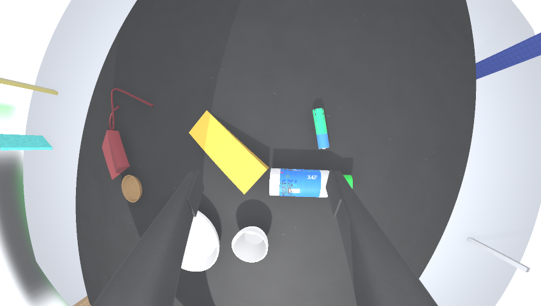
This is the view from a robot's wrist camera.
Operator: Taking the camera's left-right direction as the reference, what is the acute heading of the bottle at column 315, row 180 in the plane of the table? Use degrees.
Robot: roughly 2°
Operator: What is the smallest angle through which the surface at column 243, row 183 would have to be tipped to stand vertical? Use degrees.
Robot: roughly 78°
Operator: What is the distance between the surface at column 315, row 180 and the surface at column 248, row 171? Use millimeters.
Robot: roughly 104 mm
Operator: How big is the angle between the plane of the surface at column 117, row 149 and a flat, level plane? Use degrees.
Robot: roughly 90°
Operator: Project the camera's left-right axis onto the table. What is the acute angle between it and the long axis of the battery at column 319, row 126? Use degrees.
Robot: roughly 82°
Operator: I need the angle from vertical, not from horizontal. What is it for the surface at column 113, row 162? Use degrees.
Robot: roughly 66°
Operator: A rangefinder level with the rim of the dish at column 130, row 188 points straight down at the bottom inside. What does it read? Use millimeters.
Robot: roughly 9 mm
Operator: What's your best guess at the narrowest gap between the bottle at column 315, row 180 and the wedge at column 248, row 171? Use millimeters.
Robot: roughly 5 mm
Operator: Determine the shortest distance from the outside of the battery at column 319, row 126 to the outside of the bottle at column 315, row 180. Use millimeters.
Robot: roughly 34 mm
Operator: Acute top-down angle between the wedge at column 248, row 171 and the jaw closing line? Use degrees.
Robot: roughly 42°
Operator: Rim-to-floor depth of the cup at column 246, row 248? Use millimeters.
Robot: roughly 44 mm
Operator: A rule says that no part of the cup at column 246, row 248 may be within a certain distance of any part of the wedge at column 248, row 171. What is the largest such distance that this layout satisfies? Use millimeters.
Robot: roughly 57 mm
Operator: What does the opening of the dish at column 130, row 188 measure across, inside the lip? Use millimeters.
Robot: roughly 56 mm
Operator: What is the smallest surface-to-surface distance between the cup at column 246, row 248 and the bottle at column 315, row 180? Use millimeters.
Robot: roughly 61 mm
